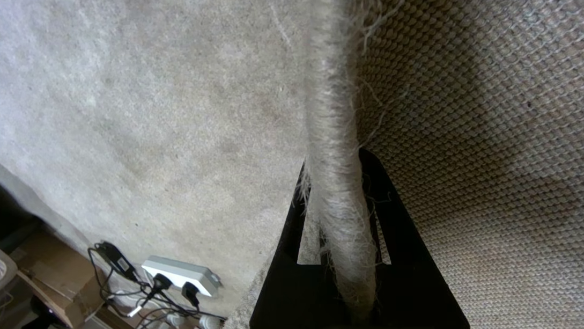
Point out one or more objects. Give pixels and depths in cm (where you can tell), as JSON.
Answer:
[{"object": "cardboard box", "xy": [47, 278], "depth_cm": 98.0}, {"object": "backing", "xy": [503, 139]}, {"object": "white power strip", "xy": [182, 275], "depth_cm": 66.3}]

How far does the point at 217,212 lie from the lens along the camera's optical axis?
491 millimetres

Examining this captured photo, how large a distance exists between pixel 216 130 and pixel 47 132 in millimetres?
371

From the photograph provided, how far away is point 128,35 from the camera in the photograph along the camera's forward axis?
0.343 m

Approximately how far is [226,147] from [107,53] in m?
0.156

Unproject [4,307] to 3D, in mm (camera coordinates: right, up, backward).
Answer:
(-1025, -512, -1265)

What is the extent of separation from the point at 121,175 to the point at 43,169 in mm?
261

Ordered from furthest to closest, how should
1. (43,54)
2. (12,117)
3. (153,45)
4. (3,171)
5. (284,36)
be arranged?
(3,171), (12,117), (43,54), (153,45), (284,36)

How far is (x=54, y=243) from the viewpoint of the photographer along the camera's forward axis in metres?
1.024

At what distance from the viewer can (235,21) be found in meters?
0.276

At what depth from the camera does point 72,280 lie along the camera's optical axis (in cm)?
99.1

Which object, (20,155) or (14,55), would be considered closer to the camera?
(14,55)

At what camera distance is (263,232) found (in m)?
0.466

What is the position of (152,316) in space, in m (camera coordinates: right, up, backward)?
(-0.421, -0.460, -1.050)

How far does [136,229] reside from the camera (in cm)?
68.9

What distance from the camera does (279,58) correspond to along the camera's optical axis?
0.910 feet

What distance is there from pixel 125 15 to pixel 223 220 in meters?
0.281

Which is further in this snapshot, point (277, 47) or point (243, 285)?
point (243, 285)
